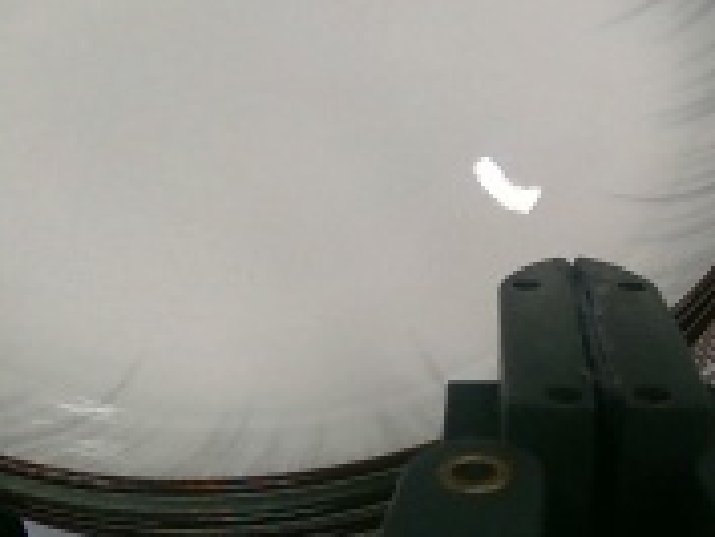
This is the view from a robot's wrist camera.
What's the z-distance of point (547, 417) from the camera? Measure in meters. Leave out the unit.

0.078

If you stretched a string from point (547, 417) straight to point (123, 220), how long would it be? Measure in meters. Leave out the unit.

0.129

Say whether point (329, 353) is located less than 0.33 metres from the camera that shot this.

Yes.

